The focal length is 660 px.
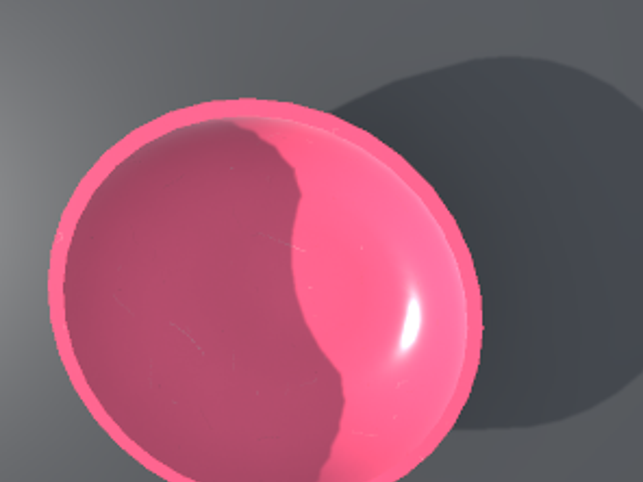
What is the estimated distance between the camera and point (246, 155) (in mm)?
145

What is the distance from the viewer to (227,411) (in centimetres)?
16.0

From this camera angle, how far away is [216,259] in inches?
6.24

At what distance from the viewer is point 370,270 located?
151 mm

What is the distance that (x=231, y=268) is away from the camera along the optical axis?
158mm

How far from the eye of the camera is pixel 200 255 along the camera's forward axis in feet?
0.52

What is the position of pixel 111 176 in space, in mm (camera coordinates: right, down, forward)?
(-38, -12, 137)

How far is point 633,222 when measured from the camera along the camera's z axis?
13.9 cm

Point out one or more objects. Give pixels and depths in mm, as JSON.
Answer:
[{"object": "bowl", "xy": [266, 305], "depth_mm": 158}]

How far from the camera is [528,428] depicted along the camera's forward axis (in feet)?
0.51
